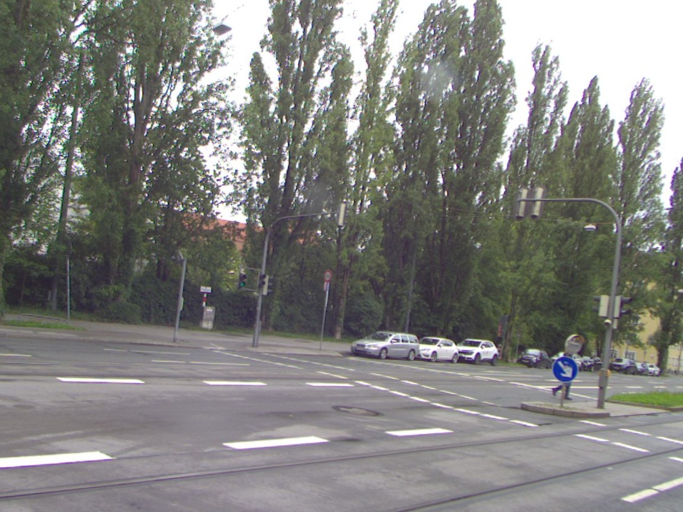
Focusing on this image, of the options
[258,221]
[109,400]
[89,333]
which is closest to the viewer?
[109,400]

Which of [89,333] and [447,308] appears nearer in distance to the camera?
[89,333]

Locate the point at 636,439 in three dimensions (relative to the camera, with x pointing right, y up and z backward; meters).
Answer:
(5.25, -3.17, -11.43)

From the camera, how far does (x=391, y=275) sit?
49.0 meters

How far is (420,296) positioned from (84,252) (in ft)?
99.7

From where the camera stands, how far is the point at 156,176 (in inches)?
1347

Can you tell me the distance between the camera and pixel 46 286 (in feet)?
92.7

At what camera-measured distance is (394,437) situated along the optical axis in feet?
27.4

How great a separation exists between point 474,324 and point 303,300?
20020mm

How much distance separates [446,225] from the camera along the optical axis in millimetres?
53415

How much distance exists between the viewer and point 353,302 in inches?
1866

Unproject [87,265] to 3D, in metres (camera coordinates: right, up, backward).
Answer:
(-12.32, -0.40, -28.90)

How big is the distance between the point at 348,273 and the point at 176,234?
45.2ft

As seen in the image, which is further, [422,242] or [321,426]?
[422,242]

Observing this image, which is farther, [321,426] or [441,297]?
[441,297]

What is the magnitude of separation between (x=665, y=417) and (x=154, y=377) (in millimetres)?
13273

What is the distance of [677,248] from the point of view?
82171mm

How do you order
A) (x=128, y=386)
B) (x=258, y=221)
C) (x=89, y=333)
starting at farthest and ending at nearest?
(x=258, y=221), (x=89, y=333), (x=128, y=386)

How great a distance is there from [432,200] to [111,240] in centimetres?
2519

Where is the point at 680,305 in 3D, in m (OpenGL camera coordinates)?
(41.22, -6.00, -80.25)

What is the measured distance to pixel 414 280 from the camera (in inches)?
2266

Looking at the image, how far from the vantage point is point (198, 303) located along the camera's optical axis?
35822mm

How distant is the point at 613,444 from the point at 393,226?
39219 millimetres
